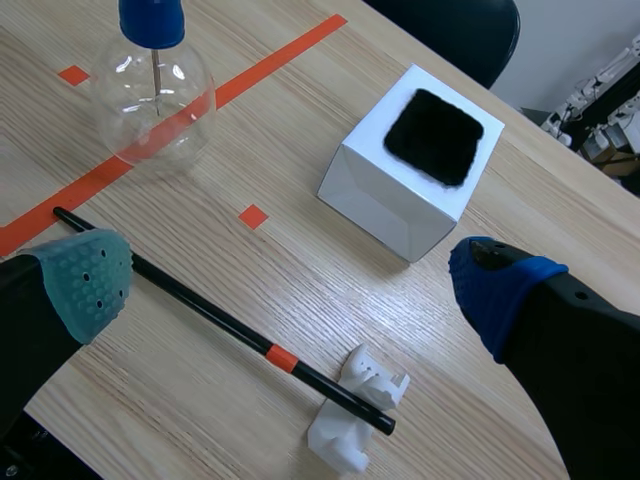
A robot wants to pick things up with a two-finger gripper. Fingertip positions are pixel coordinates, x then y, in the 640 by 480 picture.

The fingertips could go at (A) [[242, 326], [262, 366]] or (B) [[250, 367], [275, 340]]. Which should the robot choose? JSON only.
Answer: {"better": "B", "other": "too_narrow"}

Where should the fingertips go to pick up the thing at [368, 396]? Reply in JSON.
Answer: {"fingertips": [[239, 365], [264, 328]]}

